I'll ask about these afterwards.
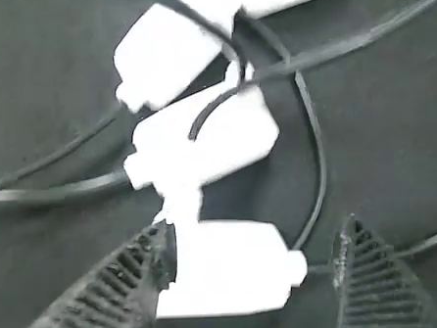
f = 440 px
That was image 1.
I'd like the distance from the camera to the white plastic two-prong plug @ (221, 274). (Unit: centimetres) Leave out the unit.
14.6
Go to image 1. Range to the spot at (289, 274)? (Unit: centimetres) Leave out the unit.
15.3
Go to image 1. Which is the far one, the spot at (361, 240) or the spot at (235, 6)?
spot at (235, 6)
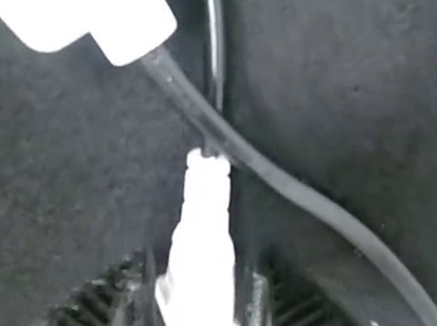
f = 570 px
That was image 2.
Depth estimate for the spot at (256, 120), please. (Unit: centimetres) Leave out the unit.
11.1
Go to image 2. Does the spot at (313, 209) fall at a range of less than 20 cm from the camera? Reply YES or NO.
YES.
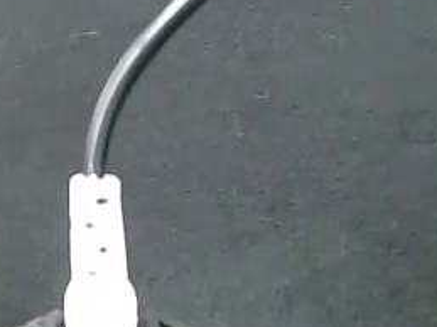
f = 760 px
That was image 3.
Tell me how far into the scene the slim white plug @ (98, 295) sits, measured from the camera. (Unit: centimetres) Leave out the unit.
12.8
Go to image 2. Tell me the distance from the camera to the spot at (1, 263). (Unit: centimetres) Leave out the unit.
12.8
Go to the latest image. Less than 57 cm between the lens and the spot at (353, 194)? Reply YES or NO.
YES.
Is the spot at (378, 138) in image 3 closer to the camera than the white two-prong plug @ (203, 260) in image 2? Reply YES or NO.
NO.
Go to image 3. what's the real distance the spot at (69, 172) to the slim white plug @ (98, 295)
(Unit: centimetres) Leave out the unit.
16.1
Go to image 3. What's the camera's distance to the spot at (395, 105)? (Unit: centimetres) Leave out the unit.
27.1
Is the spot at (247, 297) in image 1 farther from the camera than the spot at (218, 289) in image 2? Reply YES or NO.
YES.
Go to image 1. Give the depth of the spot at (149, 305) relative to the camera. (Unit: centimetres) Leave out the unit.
10.2
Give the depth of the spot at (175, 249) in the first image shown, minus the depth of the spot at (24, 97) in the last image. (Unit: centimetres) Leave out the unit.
-18.6
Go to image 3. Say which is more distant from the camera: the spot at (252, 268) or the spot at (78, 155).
spot at (78, 155)
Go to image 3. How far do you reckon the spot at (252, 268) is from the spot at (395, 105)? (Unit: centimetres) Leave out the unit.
7.6
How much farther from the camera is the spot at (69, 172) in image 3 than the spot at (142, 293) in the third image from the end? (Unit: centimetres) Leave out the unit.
18.6
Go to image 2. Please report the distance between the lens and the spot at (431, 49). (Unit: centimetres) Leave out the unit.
10.4
